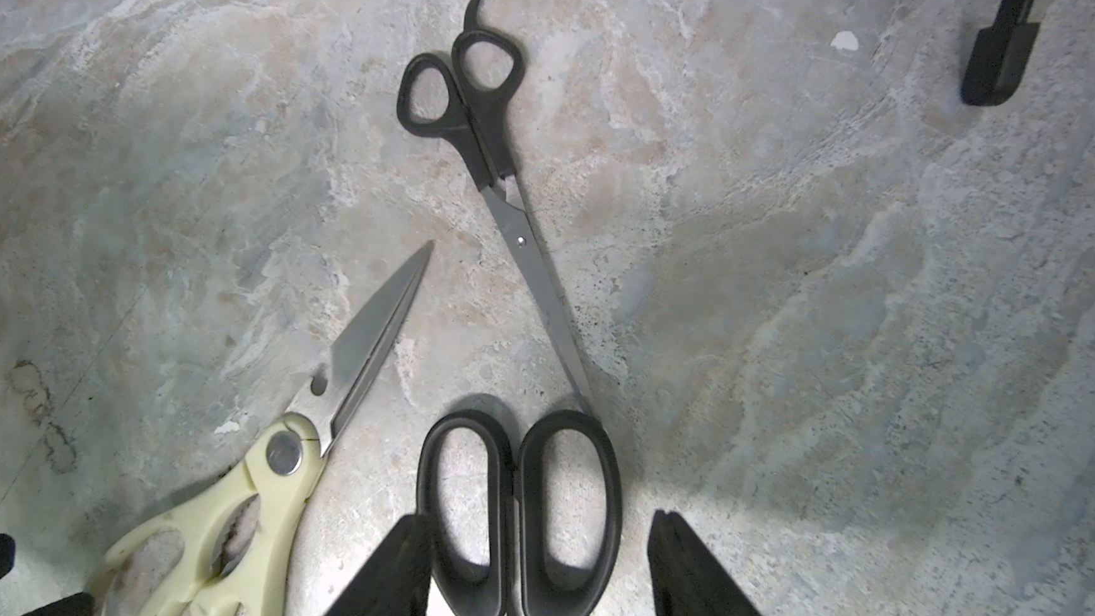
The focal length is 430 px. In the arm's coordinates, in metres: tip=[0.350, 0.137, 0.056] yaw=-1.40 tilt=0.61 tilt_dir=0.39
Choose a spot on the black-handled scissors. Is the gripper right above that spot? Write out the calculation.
Black-handled scissors: at (473, 587)
Going straight down, the gripper lands at: (557, 470)
Offset right in the image ≈ -0.029 m
Offset up in the image ≈ -0.037 m
Image right, in the arm's axes = (cos(yaw), sin(yaw)) = (cos(-1.40), sin(-1.40)) = (0.170, -0.985)
Image up, in the arm's axes = (-sin(yaw), cos(yaw)) = (0.985, 0.170)
Move = offset right * image right + offset up * image up = -0.029 * (0.170, -0.985) + (-0.037) * (0.985, 0.170) = (-0.041, 0.022) m
Goal = tip + move = (0.350, 0.137) + (-0.041, 0.022) = (0.309, 0.159) m
Length of the move = sqrt((-0.041)^2 + 0.022^2) = 0.047 m
Lined up (within 0.02 m)? 0.047 >= 0.02, so no
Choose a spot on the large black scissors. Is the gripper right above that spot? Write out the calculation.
Large black scissors: at (469, 124)
Going straight down, the gripper lands at: (557, 470)
Offset right in the image ≈ -0.033 m
Offset up in the image ≈ 0.119 m
Image right, in the arm's axes = (cos(yaw), sin(yaw)) = (cos(-1.40), sin(-1.40)) = (0.170, -0.985)
Image up, in the arm's axes = (-sin(yaw), cos(yaw)) = (0.985, 0.170)
Move = offset right * image right + offset up * image up = -0.033 * (0.170, -0.985) + 0.119 * (0.985, 0.170) = (0.112, 0.053) m
Goal = tip + move = (0.350, 0.137) + (0.112, 0.053) = (0.462, 0.190) m
Length of the move = sqrt(0.112^2 + 0.053^2) = 0.124 m
Lined up (within 0.02 m)? 0.124 >= 0.02, so no
